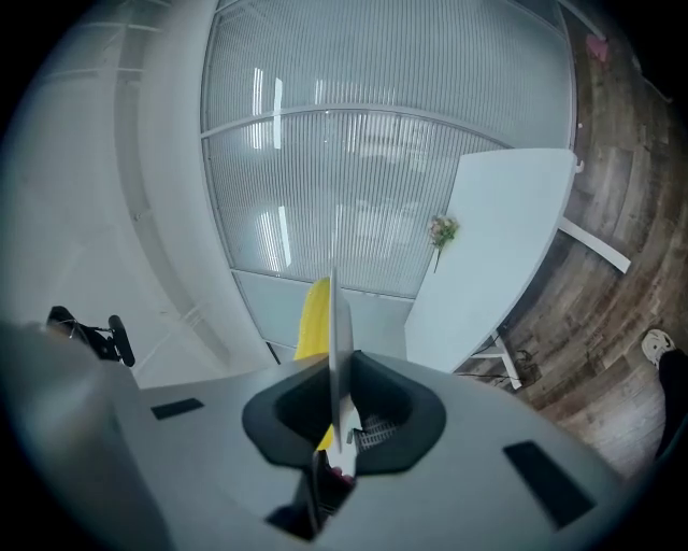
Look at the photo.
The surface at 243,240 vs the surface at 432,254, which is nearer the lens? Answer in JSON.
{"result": "surface at 432,254"}
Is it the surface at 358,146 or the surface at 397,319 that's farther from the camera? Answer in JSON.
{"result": "surface at 397,319"}
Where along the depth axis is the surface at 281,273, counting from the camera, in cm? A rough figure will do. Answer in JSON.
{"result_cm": 121}
